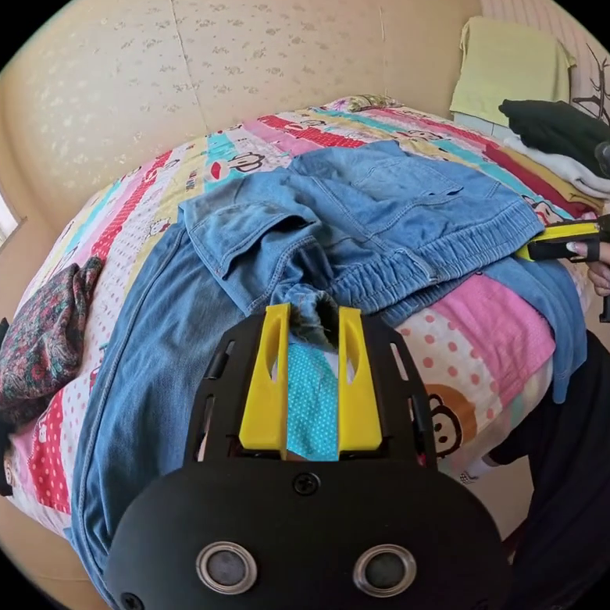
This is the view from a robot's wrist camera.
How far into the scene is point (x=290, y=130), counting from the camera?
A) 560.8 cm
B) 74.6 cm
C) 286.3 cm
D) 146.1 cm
B)
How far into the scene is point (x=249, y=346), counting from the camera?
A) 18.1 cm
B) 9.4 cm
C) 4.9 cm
B)
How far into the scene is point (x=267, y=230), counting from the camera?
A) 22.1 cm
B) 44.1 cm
A)
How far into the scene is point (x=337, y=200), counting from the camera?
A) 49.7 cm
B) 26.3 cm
B)
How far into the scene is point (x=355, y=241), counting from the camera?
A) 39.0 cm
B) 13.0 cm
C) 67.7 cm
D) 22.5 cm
D)
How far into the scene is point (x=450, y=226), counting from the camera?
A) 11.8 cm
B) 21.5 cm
B)
